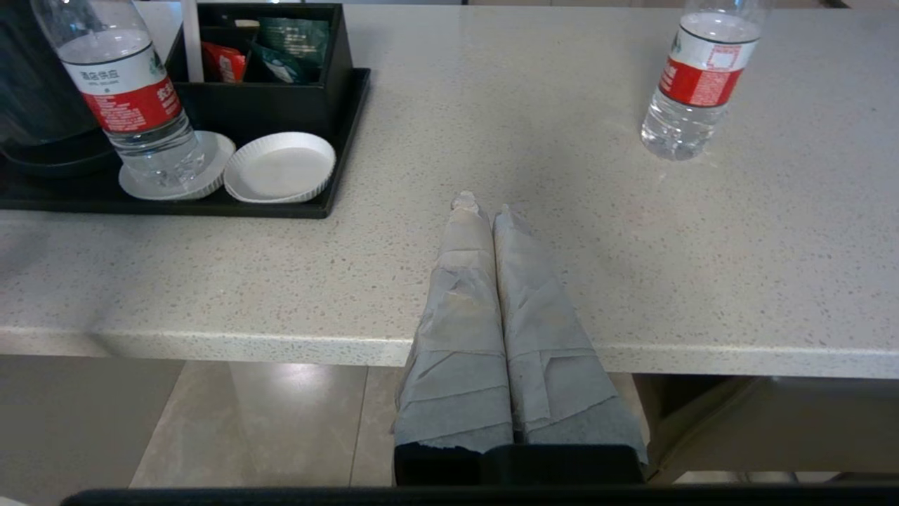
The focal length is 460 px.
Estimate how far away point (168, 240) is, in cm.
38.4
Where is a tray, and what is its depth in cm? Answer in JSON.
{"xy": [88, 194], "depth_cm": 40.9}
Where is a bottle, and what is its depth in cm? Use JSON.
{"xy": [719, 32], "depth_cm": 35.7}
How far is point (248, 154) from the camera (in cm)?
43.5
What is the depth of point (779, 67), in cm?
53.8
